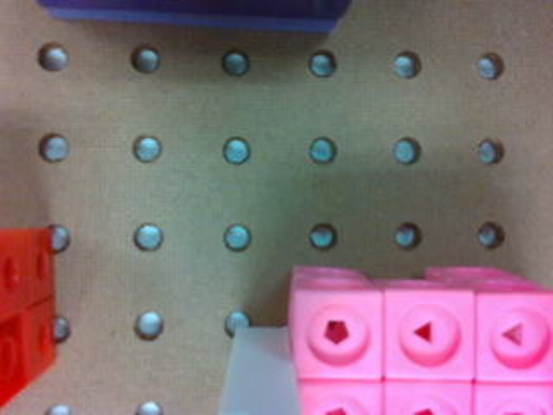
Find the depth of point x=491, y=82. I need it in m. 0.161 m
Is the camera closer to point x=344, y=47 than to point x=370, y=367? nope
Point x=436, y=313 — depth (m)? 0.122 m
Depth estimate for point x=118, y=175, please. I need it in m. 0.151 m
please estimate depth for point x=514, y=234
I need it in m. 0.162 m
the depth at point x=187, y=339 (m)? 0.153 m
